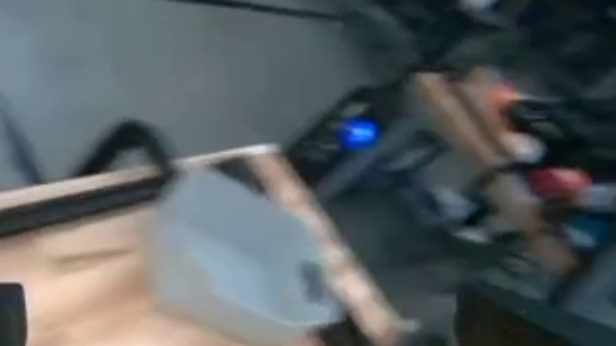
(1) Could you tell me how far apart the spot at pixel <570, 41> and the spot at pixel <166, 100> really are? I need it in feet.
Solution: 9.5 feet
(2) the depth at the spot at pixel <469, 142>? I need it in feet.
Solution: 6.4 feet
(3) What's the z-distance of the spot at pixel <570, 41> from the camera? I need it in feet.
Solution: 14.2 feet
(4) Which of these two is further from the camera: the spot at pixel <68, 329>, the spot at pixel <37, 18>?
Solution: The spot at pixel <37, 18>
(5) Distance of the spot at pixel <166, 100> from the lens? I need it in feet.
Solution: 8.3 feet
